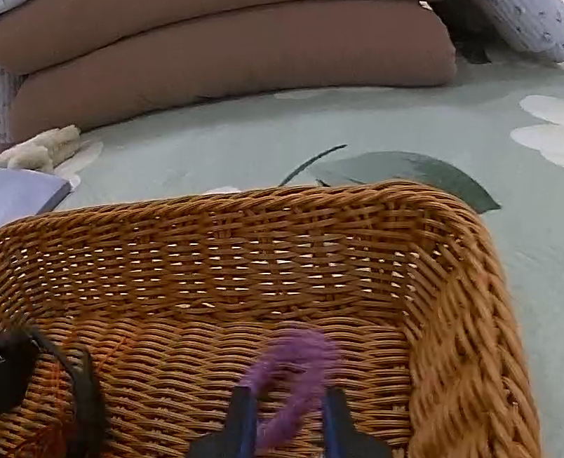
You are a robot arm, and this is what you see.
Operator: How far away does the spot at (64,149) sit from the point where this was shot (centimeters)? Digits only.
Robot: 45.4
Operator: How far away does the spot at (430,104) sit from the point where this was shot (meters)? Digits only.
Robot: 0.400
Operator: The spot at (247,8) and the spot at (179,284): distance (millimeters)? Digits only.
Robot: 356
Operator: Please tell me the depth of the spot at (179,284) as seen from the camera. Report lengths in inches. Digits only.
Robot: 8.4
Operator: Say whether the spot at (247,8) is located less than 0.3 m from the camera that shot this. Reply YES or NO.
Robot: NO
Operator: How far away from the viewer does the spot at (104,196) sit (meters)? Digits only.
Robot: 0.370
